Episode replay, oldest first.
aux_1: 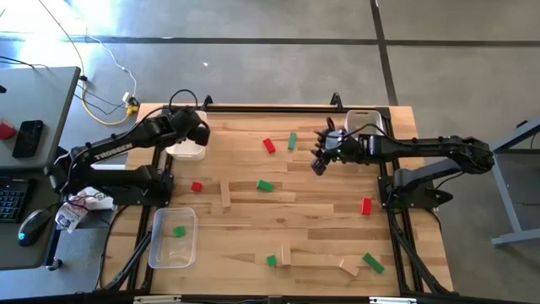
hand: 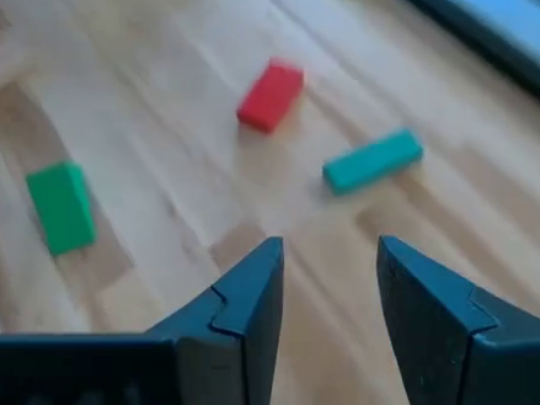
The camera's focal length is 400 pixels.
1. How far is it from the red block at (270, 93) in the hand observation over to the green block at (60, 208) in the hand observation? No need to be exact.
174 mm
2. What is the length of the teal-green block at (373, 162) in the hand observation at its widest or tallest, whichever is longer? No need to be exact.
76 mm
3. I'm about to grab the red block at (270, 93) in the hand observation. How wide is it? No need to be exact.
35 mm
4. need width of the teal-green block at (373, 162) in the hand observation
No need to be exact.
27 mm
